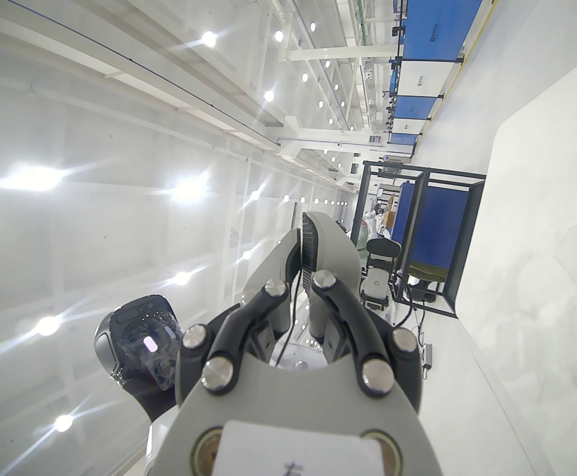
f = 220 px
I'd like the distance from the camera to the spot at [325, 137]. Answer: I'd estimate 5.296m.
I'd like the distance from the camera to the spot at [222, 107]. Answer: I'd estimate 3.753m.
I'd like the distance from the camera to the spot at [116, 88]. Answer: I'd estimate 2.400m.
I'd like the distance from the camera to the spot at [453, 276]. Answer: I'd estimate 1.364m.
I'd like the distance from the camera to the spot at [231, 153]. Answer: I'd estimate 4.146m.
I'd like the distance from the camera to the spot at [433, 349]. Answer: I'd estimate 2.231m.
